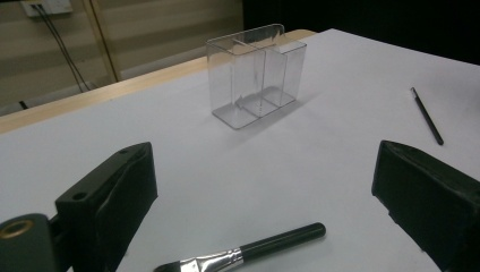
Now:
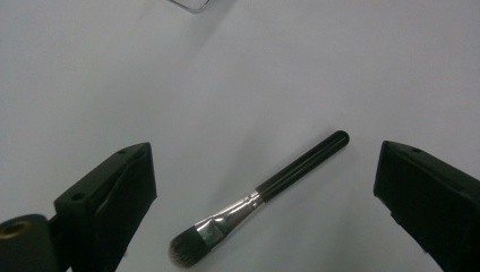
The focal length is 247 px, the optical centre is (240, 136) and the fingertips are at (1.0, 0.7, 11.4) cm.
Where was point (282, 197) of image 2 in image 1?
[261, 262]
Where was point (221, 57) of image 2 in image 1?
[243, 157]
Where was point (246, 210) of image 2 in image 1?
[225, 262]
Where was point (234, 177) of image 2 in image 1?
[225, 233]
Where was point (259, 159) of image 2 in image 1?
[250, 228]
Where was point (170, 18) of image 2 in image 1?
[217, 130]
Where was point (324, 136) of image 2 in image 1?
[306, 225]
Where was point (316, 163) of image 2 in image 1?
[295, 241]
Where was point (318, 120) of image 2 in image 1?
[303, 213]
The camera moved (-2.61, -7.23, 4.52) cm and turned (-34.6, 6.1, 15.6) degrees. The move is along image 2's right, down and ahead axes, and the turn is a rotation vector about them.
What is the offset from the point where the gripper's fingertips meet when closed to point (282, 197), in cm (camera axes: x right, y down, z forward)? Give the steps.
Same point in image 1: (261, 262)
Lens distortion: small
Without the rotation = (261, 262) rotated by (34.6, -6.1, -15.6) degrees = (244, 99)
Parallax in y = 99 - 197 = -98 px
Pixels from centre = 99 - 136 = -37 px
Depth = (focal length · move down - pixels from centre · move ahead) / parallax = (247 · (-7.23) - (-37) · 4.52) / (-98) = (-1785.81 - (-167.24)) / (-98) = -1618.57 / (-98) = 16.5 cm
Right of the camera = (x - centre x) · depth / focal length = (282 - 240) · 16.5 / 247 = 2.8 cm
Down from the camera = (y - centre y) · depth / focal length = (197 - 136) · 16.5 / 247 = 4.1 cm
Offset = (right, down, depth) - fingertips = (2.8, 4.1, 16.5) - (1.0, 0.7, 11.4) = (1.8, 3.4, 5.1) cm
Between the fingers? no
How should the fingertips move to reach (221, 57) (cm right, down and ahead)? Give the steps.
Same point in image 1: (243, 157)
Lens distortion: small
Without the rotation = (243, 157) rotated by (34.6, -6.1, -15.6) degrees = (198, -1)
Parallax in y = -1 - 57 = -58 px
Pixels from centre = -1 - 136 = -137 px
Depth = (focal length · move down - pixels from centre · move ahead) / parallax = (247 · (-7.23) - (-137) · 4.52) / (-58) = (-1785.81 - (-619.24)) / (-58) = -1166.57 / (-58) = 20.1 cm
Right of the camera = (x - centre x) · depth / focal length = (221 - 240) · 20.1 / 247 = -1.5 cm
Down from the camera = (y - centre y) · depth / focal length = (57 - 136) · 20.1 / 247 = -6.4 cm
Offset = (right, down, depth) - fingertips = (-1.5, -6.4, 20.1) - (1.0, 0.7, 11.4) = (-2.5, -7.1, 8.7) cm
Between the fingers? no
